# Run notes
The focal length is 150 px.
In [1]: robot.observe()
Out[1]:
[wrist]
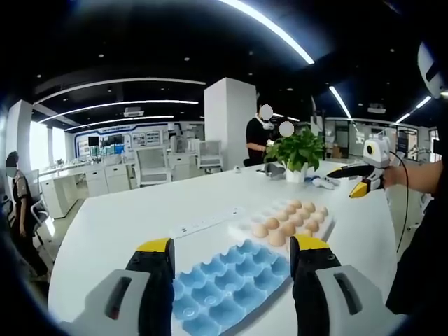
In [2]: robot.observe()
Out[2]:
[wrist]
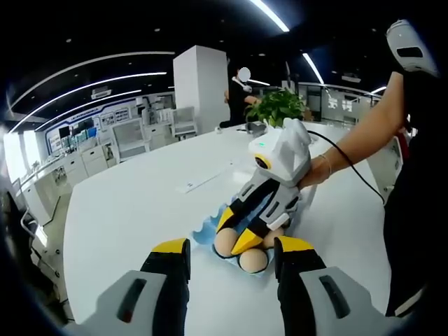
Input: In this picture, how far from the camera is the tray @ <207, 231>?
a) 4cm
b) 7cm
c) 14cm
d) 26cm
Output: d
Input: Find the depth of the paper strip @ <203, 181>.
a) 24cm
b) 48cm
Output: b
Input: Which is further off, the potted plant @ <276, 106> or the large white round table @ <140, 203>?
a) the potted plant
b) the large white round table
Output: a
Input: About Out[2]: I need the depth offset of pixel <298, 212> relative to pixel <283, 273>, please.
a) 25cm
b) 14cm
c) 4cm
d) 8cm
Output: a
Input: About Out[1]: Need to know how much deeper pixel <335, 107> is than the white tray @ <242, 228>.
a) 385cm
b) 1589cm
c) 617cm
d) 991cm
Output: a
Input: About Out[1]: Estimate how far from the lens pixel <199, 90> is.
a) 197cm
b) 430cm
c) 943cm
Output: b
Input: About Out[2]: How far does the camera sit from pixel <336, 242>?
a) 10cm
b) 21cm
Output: b
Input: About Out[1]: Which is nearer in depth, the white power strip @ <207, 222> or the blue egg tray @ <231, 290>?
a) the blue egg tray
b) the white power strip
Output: a
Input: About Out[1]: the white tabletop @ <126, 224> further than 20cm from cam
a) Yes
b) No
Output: a
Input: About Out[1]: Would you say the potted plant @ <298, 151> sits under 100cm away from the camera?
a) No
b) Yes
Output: b
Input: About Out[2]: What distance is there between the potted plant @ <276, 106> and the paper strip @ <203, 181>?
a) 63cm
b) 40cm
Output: a
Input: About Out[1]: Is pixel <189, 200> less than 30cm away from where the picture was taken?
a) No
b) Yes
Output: a
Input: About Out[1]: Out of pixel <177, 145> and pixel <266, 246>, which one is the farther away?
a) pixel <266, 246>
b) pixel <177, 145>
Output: b
